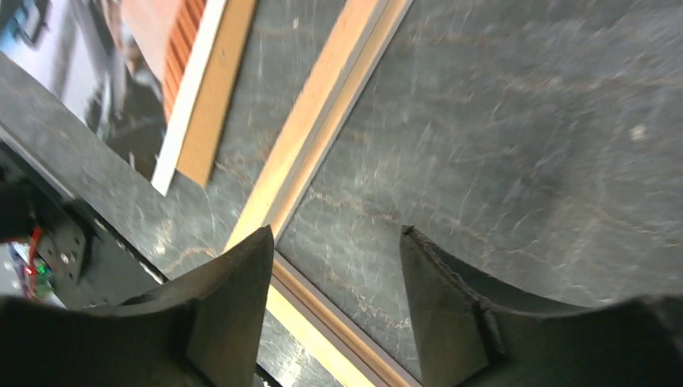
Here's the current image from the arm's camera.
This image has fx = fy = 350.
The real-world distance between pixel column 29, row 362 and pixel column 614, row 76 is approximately 18.1 cm.
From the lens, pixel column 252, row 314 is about 11.7 cm away.
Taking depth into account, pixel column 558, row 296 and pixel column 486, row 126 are 8.1 cm apart.
